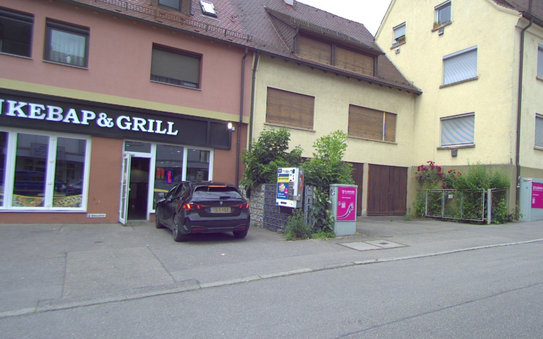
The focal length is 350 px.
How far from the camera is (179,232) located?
8.09m

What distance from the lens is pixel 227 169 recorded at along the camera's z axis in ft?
43.6

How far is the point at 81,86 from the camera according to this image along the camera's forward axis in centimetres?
1099

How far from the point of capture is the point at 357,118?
1639cm

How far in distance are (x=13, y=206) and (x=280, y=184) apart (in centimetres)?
782

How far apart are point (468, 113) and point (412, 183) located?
4238 mm

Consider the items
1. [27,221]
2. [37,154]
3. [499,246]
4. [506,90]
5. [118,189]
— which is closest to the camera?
[499,246]

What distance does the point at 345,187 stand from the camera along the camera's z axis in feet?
30.9

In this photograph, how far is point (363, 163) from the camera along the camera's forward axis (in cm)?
1646

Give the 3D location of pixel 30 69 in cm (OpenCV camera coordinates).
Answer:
(-698, -280, 1046)

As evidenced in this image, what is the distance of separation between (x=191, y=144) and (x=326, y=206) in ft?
19.3

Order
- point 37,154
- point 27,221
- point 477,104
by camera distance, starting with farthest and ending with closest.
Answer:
1. point 37,154
2. point 477,104
3. point 27,221

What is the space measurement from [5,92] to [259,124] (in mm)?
7966

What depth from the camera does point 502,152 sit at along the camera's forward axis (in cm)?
1366

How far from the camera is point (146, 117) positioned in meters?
11.9

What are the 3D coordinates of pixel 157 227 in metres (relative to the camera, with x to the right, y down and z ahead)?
(-3.39, 1.66, 10.44)

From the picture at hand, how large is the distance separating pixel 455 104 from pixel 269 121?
28.8 feet

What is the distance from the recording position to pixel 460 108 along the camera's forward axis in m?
15.4

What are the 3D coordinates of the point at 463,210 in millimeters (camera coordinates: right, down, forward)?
(7981, 1663, 14010)

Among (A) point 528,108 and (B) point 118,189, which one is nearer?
(B) point 118,189

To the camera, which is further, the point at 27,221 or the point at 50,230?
the point at 27,221

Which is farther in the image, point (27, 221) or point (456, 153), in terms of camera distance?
point (456, 153)

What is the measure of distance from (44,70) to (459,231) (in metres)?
13.3
